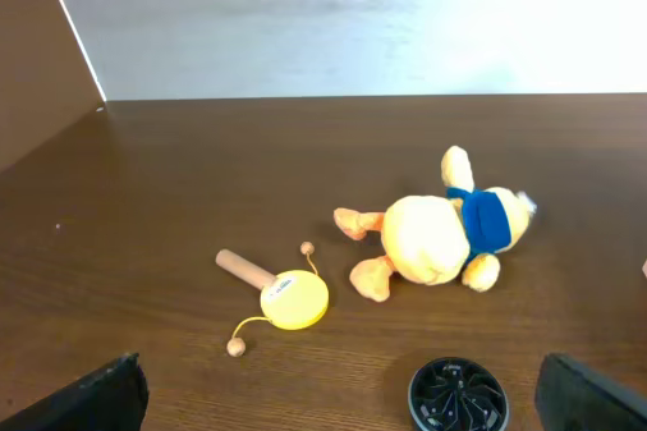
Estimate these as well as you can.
Picture this frame reflected across its vertical center line. On which side of the rattle seen at (296, 289), left or right, does the black ribbed wheel seen at (458, 400) land? Left
If the black ribbed wheel seen at (458, 400) were moved to the other side of the rattle seen at (296, 289), which way would it travel in the picture, right or left? Left
